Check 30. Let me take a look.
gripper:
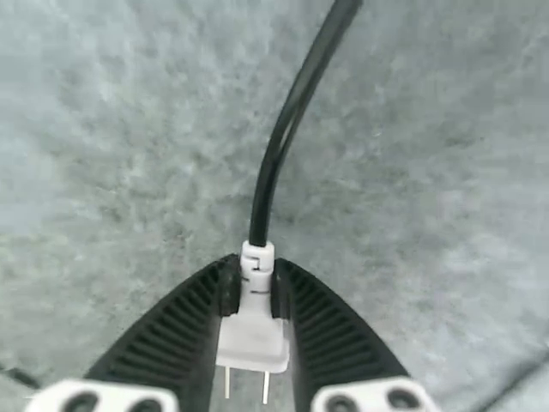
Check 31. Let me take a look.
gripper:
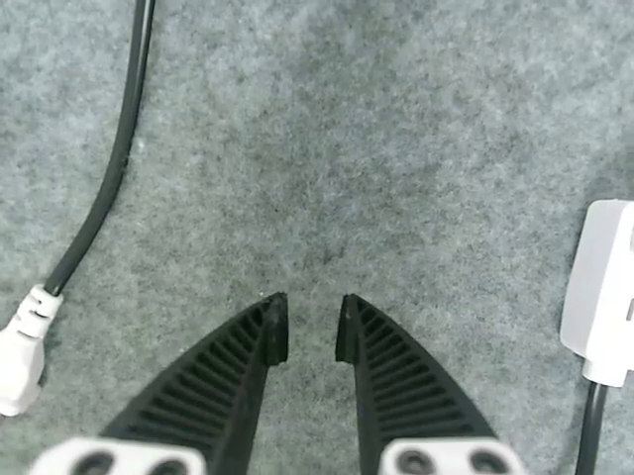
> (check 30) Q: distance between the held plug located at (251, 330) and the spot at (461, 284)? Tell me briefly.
About 3.2 in.
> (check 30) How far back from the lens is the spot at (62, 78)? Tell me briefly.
Depth: 4.4 in.
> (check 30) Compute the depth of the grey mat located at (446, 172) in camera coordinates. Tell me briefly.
5.0 in from the camera.
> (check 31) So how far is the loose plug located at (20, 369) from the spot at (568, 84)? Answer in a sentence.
My estimate is 7.7 in.
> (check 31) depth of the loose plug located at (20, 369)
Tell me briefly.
Around 5.3 in.
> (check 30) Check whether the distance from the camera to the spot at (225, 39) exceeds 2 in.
Yes
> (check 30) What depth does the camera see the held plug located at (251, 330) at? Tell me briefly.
Somewhere near 4.9 in.
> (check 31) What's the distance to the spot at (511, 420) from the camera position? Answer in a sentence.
The spot at (511, 420) sits about 6.0 in away.
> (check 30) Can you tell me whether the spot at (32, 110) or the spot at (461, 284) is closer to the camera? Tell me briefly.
Should be the spot at (32, 110).
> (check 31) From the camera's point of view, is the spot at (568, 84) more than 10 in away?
No
